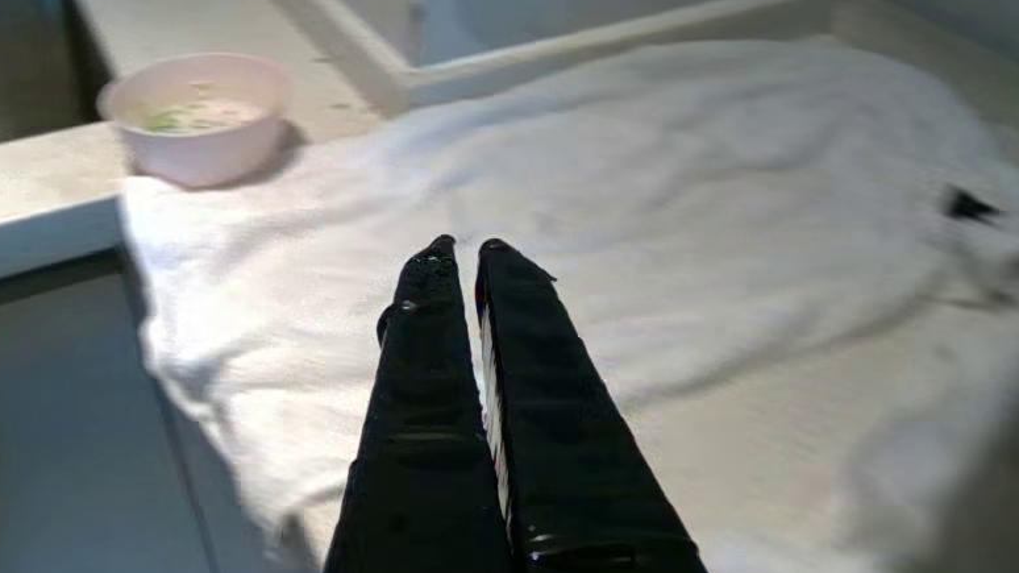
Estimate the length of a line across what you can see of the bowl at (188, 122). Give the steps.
True span ~ 11.6 cm
Edges: (120, 138), (286, 101)
Span in the image = sqrt((286 - 120)**2 + (138 - 101)**2) = 170 px
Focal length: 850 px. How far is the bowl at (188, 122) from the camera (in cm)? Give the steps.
Distance from the camera = focal length * true span / span in the image = 850 * 11.6 / 170 = 58.0 cm
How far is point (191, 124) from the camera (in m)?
0.582
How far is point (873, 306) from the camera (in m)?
0.453
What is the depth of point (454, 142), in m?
0.567
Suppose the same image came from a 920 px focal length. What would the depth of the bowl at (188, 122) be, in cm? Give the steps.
Distance from the camera = focal length * true span / span in the image = 920 * 11.6 / 170 = 62.8 cm
